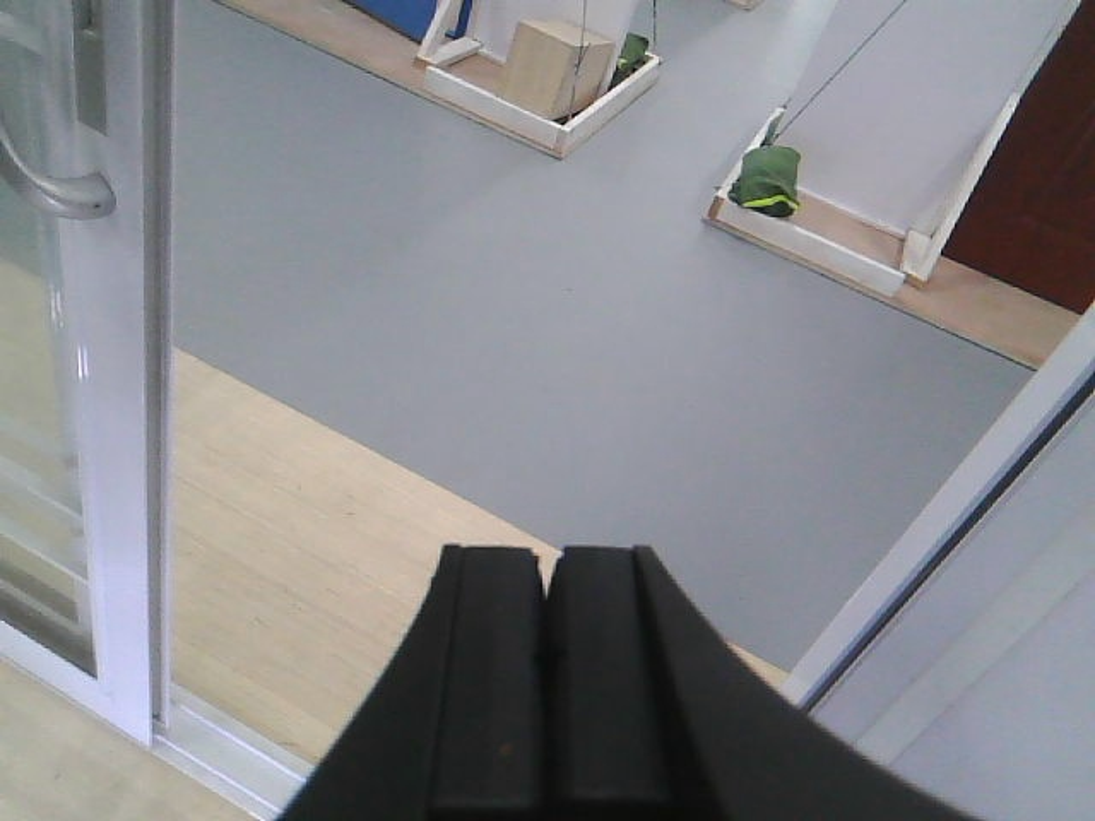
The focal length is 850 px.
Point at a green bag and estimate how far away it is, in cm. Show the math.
Pixel: (772, 177)
Opposite edges: (736, 178), (795, 183)
Apparent span = √((795 − 736)² + (183 − 178)²) = 59 px
Actual span ≈ 19.1 cm
Depth = focal length × actual span / apparent span = 850 × 19.1 / 59 = 275.2 cm
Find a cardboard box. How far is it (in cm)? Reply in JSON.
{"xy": [556, 67], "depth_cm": 275.1}
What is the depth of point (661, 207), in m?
2.743
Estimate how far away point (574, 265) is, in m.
2.290
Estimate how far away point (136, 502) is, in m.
0.789
